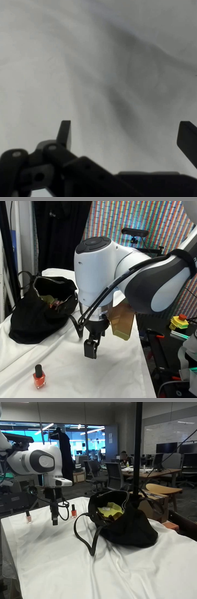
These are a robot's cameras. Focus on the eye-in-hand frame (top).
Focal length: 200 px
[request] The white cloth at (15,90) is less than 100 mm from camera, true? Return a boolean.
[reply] false
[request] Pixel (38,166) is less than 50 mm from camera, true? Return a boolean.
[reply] false
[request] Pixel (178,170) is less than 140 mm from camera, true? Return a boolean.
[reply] false
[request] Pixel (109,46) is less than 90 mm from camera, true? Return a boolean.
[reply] false
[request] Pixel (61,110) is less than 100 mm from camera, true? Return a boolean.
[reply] false
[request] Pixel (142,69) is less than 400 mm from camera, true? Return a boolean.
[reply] true
